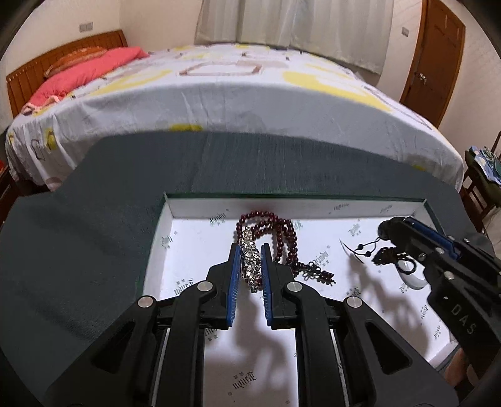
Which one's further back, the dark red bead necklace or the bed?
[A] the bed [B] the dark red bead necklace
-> [A] the bed
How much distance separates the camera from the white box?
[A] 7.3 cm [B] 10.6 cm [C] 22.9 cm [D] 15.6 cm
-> [B] 10.6 cm
